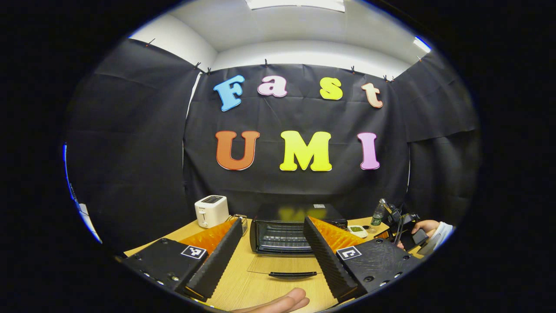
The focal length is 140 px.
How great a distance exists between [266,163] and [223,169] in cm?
28.9

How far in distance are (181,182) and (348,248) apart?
1.074m

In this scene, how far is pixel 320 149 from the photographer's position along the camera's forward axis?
86.2 centimetres

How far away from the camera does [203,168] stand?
0.883 metres

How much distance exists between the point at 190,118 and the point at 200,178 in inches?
20.75

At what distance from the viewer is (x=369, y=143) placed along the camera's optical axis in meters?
0.793

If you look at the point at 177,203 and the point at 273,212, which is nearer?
the point at 273,212

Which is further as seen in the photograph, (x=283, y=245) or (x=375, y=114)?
(x=375, y=114)

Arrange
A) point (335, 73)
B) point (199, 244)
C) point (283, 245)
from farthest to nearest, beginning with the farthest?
point (335, 73), point (283, 245), point (199, 244)

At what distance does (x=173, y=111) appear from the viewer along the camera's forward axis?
0.739m

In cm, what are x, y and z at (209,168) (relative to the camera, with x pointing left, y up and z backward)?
(46.3, -7.0, -88.3)

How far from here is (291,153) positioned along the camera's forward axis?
87.2cm

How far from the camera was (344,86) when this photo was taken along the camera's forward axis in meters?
0.861

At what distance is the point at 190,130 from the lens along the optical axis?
88.3 centimetres

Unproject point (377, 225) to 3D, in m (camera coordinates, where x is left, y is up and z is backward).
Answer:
(-0.480, -0.354, -0.454)

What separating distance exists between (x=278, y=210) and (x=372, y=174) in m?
0.708

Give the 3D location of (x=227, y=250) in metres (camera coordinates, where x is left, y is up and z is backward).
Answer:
(0.041, -0.087, -0.089)

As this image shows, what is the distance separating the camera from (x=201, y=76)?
36.01 inches

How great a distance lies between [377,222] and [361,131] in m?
0.669

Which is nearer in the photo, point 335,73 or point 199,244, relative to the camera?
point 199,244

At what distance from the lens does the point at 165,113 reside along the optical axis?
66.5cm

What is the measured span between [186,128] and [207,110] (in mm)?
230

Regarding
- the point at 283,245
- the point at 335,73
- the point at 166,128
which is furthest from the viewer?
the point at 335,73
